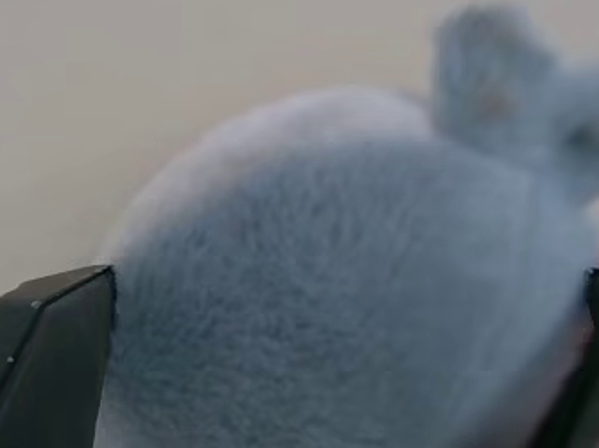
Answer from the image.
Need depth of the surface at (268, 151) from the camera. 10.9cm
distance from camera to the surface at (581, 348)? 10.5cm
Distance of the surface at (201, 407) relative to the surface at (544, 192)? 6.0cm
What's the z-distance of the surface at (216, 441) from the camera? 9.8cm
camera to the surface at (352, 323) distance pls 9.8cm
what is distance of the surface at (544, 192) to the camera 10.7cm
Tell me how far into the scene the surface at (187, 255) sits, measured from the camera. 10.2cm
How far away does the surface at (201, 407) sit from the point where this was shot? 9.8cm
